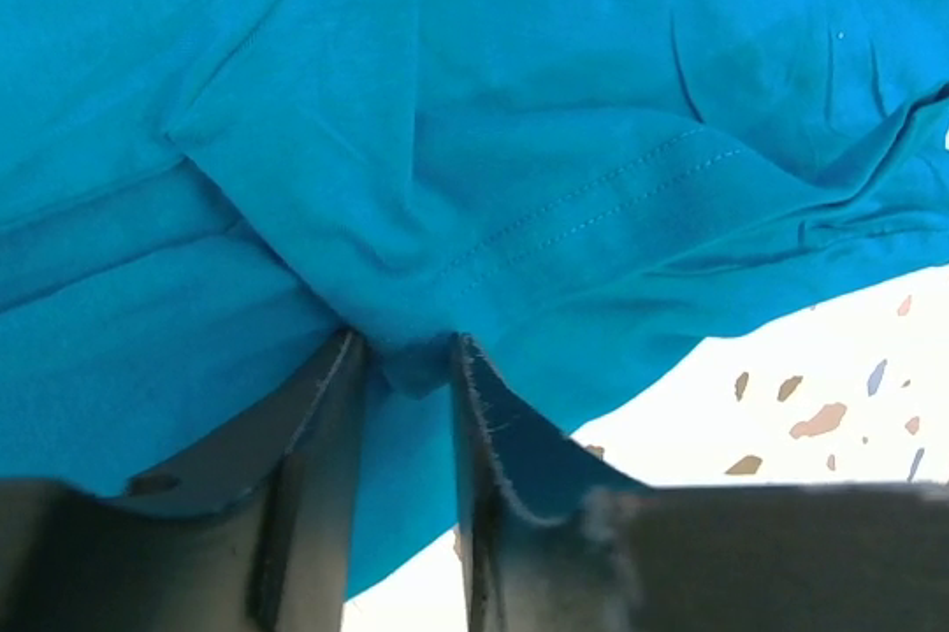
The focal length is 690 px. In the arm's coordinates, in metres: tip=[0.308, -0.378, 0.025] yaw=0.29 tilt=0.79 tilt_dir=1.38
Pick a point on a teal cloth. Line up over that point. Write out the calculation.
Teal cloth: pixel (582, 88)
Going straight down, the gripper lands at: (405, 343)
Gap right in the picture ≈ 0.051 m
Gap up in the picture ≈ 0.056 m
Picture right, in the arm's axes = (cos(yaw), sin(yaw)) = (cos(0.29), sin(0.29)) = (0.958, 0.286)
Picture up, in the arm's axes = (-sin(yaw), cos(yaw)) = (-0.286, 0.958)
Move = gap right × picture right + gap up × picture up = 0.051 × (0.958, 0.286) + 0.056 × (-0.286, 0.958) = (0.033, 0.068) m
New position = tip + move = (0.308, -0.378) + (0.033, 0.068) = (0.341, -0.310) m
Distance to move = √(0.033² + 0.068²) = 0.076 m
Lined up to begin with (within 0.02 m)? 0.076 ≥ 0.02, so no
